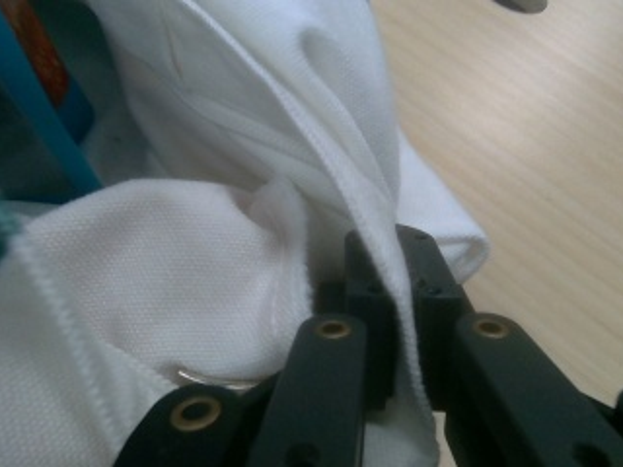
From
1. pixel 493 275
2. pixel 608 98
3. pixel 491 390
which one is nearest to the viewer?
pixel 491 390

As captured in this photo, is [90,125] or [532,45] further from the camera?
[532,45]

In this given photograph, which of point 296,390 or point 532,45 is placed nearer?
point 296,390

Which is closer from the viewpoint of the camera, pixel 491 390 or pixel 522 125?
pixel 491 390

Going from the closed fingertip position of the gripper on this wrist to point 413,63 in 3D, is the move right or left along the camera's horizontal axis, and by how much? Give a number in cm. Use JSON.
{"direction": "right", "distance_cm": 3.9}

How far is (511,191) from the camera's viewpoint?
0.654 feet

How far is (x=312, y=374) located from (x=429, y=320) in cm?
2.7

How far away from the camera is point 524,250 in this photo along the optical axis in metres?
0.185

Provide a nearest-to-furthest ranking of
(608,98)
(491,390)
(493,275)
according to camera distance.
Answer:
(491,390) < (493,275) < (608,98)

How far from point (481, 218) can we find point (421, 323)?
0.418ft

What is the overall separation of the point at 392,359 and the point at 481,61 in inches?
8.64

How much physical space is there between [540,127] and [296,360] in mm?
217

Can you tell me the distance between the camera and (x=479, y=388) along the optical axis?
62 mm

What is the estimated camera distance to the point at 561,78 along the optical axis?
0.799 feet

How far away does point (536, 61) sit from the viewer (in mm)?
248

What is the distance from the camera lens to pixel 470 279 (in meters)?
0.174

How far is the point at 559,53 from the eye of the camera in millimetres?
255

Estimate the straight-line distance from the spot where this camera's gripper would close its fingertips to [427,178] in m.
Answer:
0.077

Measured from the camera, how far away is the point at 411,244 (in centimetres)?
10.3

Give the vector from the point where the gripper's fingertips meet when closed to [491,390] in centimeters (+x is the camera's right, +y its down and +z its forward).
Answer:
(0.8, 1.4, -5.3)

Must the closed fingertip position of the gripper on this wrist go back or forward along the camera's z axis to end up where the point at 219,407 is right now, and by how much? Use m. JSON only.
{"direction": "back", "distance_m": 0.052}

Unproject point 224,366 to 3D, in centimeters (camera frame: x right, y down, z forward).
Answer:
(-2.2, 3.4, 11.0)

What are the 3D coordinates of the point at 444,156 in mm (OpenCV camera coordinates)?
(66, -38, 204)

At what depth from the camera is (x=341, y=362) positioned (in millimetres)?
65

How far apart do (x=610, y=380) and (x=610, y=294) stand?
3.9cm

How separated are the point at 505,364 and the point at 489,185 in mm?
155

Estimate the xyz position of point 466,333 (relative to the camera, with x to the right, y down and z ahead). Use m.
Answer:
(0.026, 0.017, 0.070)
